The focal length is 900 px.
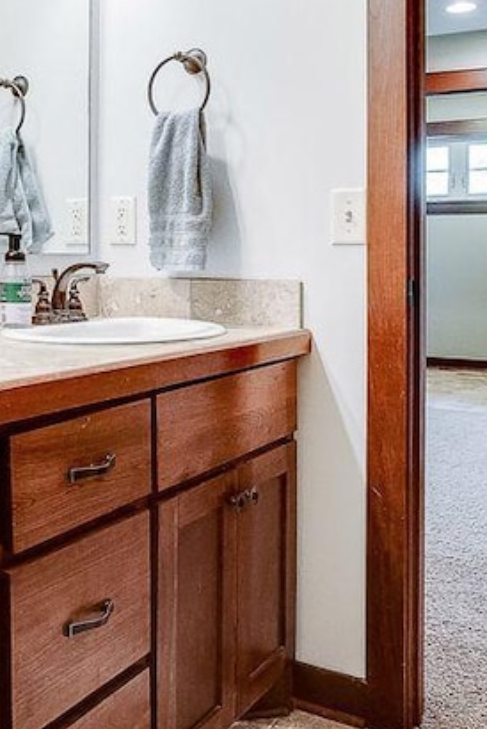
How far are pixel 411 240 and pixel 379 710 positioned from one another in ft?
3.15

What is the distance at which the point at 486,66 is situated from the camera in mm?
5700

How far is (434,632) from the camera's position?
2522mm

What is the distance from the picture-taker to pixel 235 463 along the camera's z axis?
1.75m

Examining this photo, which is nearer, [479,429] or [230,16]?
[230,16]

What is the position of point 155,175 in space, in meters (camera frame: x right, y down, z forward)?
(-0.20, -0.44, 2.05)

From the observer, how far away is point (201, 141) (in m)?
2.02

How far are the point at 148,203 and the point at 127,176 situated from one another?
0.17 m

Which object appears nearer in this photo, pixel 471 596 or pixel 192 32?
pixel 192 32

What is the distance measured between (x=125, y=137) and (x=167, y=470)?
102 cm

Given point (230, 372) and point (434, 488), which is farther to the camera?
point (434, 488)

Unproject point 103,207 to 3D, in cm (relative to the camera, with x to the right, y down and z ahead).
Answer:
(-36, -40, 225)

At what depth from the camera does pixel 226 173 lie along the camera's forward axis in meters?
2.06

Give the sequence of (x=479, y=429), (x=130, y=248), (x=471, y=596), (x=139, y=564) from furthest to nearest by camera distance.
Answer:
1. (x=479, y=429)
2. (x=471, y=596)
3. (x=130, y=248)
4. (x=139, y=564)

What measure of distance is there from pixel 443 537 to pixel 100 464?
2.24 meters

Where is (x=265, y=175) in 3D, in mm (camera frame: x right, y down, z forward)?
(49, -431, 2016)

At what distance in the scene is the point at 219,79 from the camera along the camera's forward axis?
6.69 ft

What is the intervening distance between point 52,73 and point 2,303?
1.97 feet

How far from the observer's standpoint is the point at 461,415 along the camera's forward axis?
574 centimetres

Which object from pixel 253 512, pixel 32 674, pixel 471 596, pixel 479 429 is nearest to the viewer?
pixel 32 674

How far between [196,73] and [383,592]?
47.5 inches

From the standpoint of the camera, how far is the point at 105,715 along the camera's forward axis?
55.2 inches

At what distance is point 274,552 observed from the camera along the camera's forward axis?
196cm
